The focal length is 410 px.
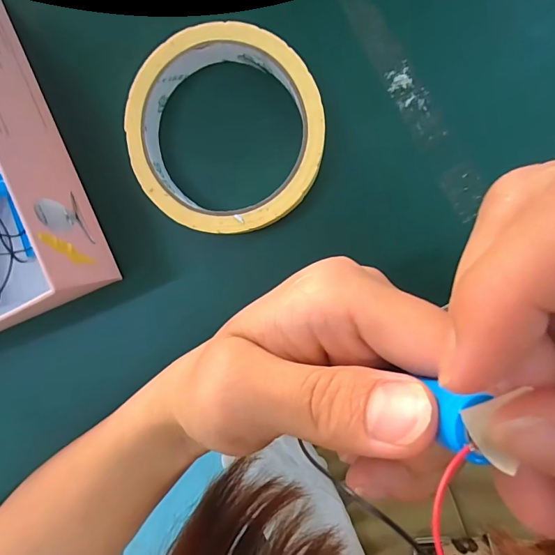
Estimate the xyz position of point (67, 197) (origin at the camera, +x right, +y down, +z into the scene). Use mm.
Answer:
(-102, -39, 199)

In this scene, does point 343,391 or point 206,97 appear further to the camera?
point 206,97

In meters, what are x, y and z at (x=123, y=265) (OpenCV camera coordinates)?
(-0.083, -0.007, 0.222)

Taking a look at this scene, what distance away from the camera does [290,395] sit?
98 mm

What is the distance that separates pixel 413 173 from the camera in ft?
0.667

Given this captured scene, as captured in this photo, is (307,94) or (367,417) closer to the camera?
(367,417)

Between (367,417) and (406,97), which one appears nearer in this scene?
(367,417)

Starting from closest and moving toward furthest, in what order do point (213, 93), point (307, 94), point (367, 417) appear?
point (367, 417) < point (307, 94) < point (213, 93)

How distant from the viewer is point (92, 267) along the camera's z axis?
195 mm

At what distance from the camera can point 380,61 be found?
0.196 m

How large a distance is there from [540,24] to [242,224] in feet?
0.660

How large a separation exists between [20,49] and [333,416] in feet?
0.773

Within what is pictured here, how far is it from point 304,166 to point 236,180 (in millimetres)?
41

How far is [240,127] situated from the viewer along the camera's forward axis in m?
0.208

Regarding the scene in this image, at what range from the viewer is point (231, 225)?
0.640ft

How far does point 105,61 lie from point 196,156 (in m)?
0.083

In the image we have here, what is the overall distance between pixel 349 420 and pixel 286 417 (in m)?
0.016

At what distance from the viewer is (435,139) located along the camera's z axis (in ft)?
0.648

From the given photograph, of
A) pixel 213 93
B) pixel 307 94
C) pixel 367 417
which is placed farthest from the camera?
pixel 213 93

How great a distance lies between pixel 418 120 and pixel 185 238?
0.434ft

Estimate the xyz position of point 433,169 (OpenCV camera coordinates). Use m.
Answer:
(0.076, -0.053, 0.200)

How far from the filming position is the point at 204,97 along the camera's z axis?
8.19 inches

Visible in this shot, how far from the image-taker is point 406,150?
202 mm
